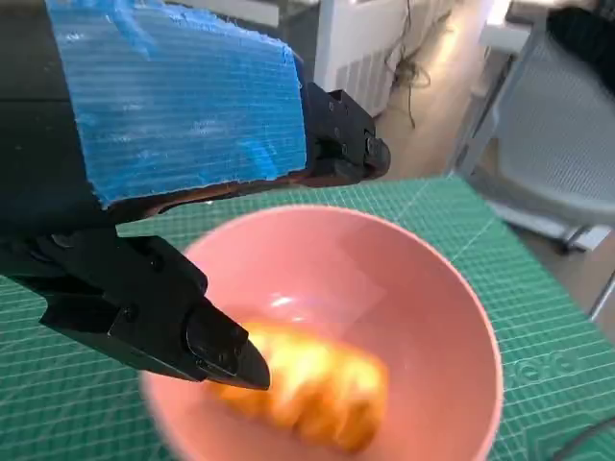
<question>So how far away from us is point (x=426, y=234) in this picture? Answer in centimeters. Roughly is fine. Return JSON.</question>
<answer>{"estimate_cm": 42}</answer>
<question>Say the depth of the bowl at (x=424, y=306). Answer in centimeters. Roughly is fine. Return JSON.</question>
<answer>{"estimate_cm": 28}</answer>
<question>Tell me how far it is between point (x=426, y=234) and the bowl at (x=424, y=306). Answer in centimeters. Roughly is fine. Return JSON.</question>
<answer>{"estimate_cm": 16}</answer>
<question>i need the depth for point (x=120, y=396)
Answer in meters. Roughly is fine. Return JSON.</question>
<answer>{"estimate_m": 0.26}</answer>
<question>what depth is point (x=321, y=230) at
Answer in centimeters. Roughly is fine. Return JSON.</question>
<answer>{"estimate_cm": 30}</answer>
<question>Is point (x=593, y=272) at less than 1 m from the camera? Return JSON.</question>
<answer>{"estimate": false}</answer>
